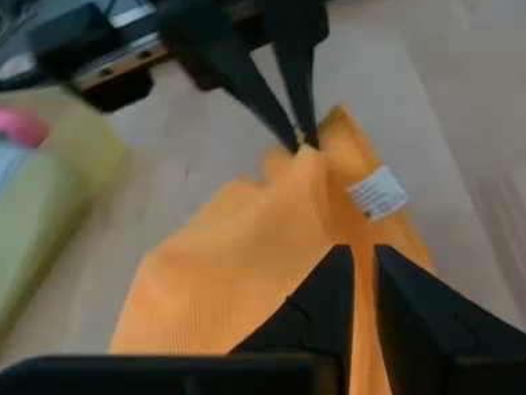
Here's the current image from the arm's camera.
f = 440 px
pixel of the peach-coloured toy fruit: Peach-coloured toy fruit not found.
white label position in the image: (x=376, y=196)
